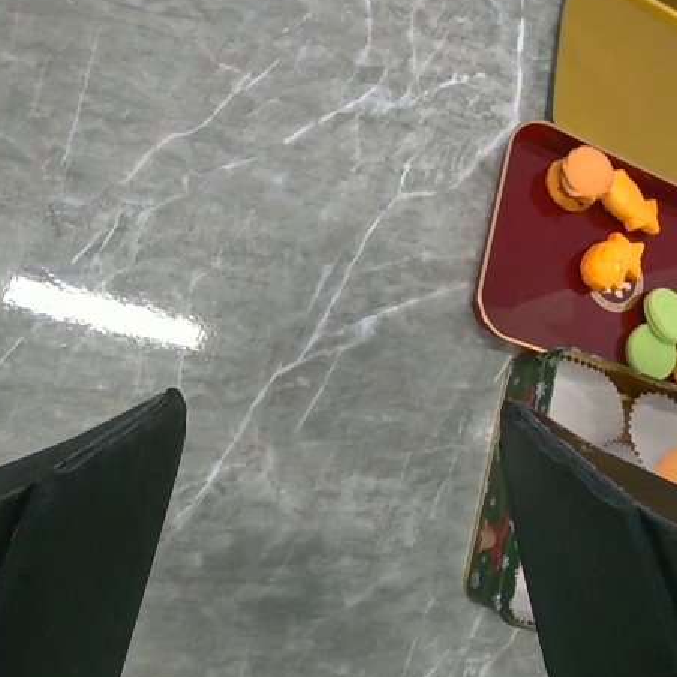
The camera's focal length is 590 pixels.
Can I get the width of the orange fish-shaped cookie located at 613,261?
Answer:
around 3.5 cm
camera to the green round located at 667,310 distance pls
Answer:
around 44.4 cm
Give your best guess for how wide the orange sandwich cookie located at 580,178 is.
Answer:
around 4.6 cm
Where along the depth axis is the orange sandwich cookie located at 580,178, counting from the camera?
Answer:
around 42.1 cm
